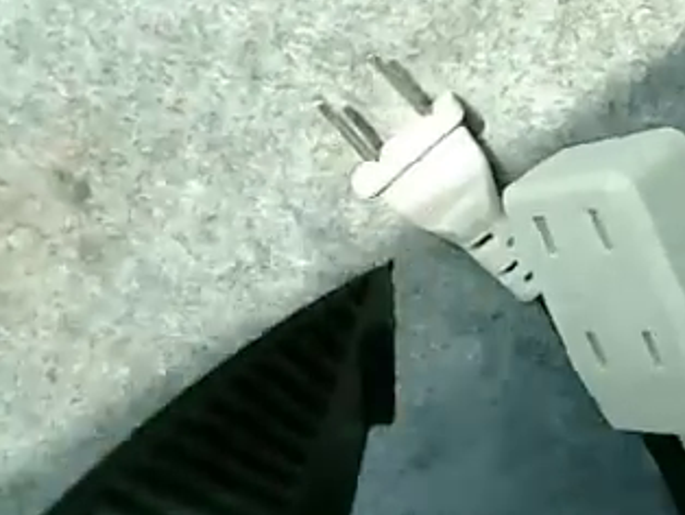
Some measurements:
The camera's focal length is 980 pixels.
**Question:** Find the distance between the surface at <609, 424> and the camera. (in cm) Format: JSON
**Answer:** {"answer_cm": 18.0}

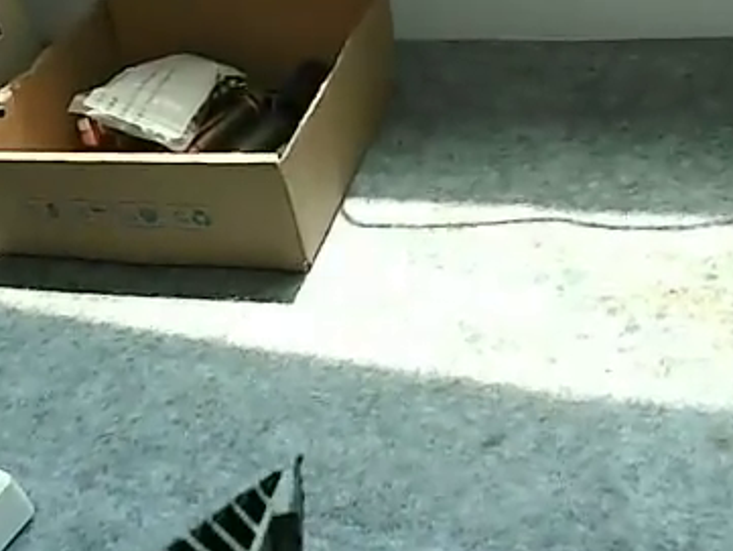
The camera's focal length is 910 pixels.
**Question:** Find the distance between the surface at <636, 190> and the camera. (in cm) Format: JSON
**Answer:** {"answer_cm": 35.1}

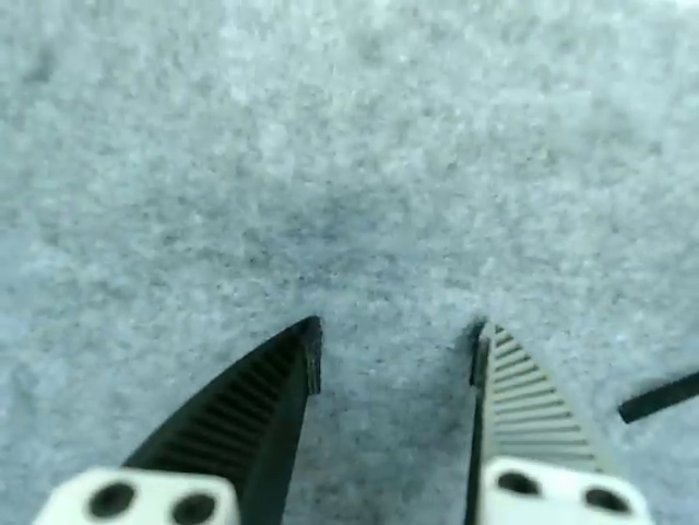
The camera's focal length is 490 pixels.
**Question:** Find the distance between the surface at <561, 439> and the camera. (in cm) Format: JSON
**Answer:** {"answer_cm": 8.7}

